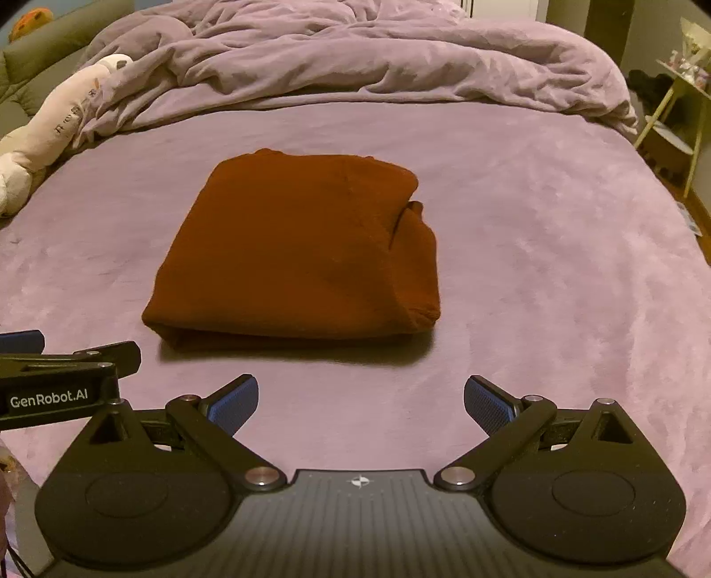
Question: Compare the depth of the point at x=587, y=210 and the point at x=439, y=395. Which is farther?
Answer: point at x=587, y=210

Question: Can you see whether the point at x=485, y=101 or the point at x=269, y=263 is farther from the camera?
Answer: point at x=485, y=101

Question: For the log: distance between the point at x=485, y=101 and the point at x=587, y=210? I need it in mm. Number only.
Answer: 336

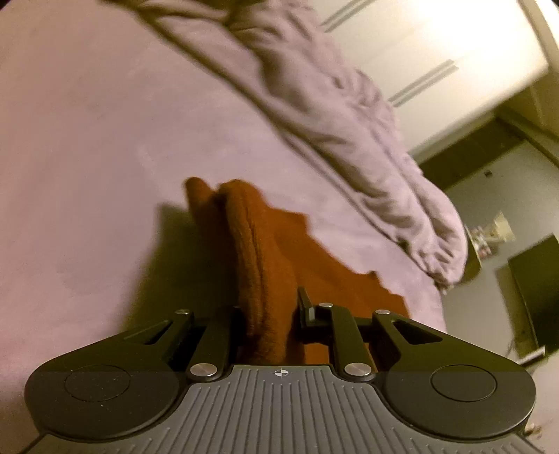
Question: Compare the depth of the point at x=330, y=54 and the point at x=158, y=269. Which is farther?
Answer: point at x=330, y=54

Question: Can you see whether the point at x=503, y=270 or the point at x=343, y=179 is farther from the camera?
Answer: point at x=503, y=270

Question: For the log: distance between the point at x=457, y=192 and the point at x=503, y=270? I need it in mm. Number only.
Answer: 1338

